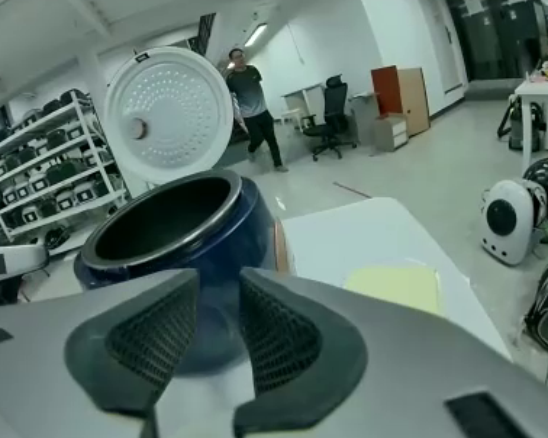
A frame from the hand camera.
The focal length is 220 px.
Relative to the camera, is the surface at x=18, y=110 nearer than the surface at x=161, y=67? nope
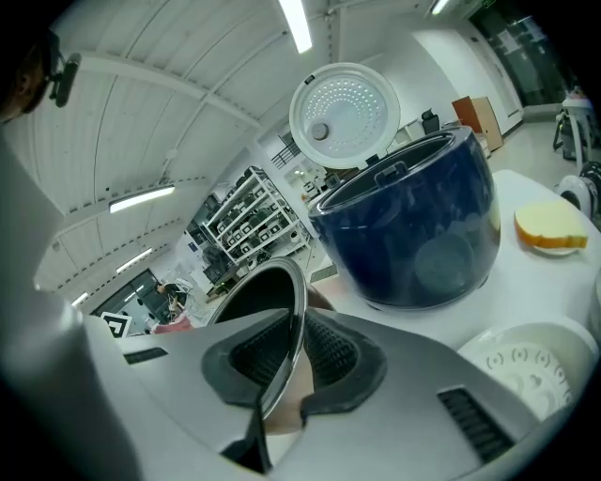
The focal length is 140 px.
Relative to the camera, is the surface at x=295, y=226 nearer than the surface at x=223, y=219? yep
